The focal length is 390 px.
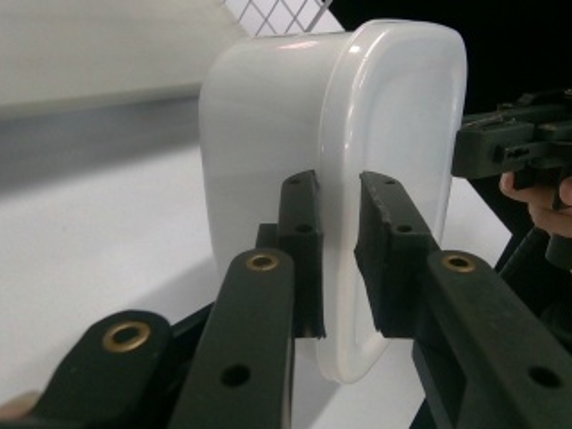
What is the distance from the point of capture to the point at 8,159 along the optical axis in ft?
0.717

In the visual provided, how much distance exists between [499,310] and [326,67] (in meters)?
0.100

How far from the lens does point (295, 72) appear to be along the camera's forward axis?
5.46 inches

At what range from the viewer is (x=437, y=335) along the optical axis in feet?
0.243

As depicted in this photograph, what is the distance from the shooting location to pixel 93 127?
0.843 feet

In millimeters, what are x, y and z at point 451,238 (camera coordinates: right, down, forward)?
(183, 27, 416)

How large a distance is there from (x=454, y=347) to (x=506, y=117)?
0.611 feet

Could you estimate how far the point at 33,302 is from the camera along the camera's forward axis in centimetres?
19.0

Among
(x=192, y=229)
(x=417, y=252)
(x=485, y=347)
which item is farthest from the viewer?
(x=192, y=229)

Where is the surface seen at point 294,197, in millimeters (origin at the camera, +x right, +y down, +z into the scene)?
(2, -4, 102)

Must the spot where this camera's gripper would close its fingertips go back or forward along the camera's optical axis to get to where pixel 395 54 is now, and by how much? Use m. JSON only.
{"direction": "forward", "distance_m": 0.032}

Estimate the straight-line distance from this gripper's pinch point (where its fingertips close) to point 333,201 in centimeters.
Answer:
2.3

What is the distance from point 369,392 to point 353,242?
0.175 meters

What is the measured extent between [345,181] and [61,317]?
155mm

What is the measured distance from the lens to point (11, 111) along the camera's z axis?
0.737 feet

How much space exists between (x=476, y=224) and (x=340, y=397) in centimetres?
31.2

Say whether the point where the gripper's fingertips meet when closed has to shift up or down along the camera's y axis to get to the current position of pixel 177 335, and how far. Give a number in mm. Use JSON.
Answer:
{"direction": "down", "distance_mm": 25}

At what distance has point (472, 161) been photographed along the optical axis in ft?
0.593

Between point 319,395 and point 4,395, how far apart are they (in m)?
0.160

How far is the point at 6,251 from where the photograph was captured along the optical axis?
0.196 metres

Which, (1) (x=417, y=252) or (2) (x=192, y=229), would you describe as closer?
(1) (x=417, y=252)

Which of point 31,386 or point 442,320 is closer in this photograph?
point 442,320

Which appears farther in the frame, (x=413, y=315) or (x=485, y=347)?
(x=413, y=315)

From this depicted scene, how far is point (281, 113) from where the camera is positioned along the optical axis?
0.458ft

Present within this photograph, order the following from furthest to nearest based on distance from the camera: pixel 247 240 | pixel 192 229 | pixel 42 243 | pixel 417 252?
1. pixel 192 229
2. pixel 42 243
3. pixel 247 240
4. pixel 417 252

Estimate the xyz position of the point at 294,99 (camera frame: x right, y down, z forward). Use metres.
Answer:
(0.003, -0.040, 0.136)

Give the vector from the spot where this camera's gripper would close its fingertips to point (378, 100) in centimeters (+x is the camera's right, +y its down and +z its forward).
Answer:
(2.2, -3.8, 3.5)
